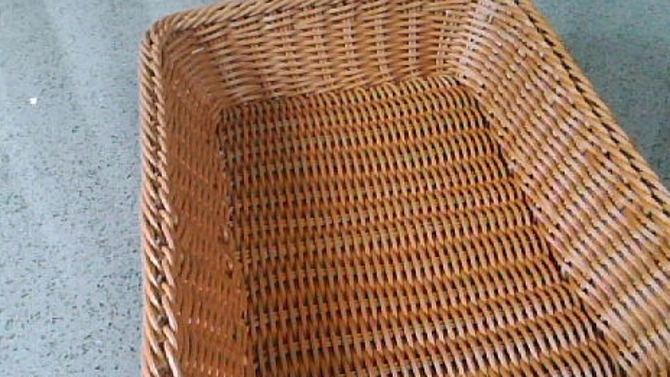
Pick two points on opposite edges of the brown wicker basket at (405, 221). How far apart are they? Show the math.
True size ≈ 24.0 cm
Edge pixels: (145, 287), (660, 184)
Apparent size = √((660 − 145)² + (287 − 184)²) = 525 px
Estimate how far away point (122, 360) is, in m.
0.357
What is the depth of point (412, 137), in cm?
44.5
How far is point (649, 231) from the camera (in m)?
0.329
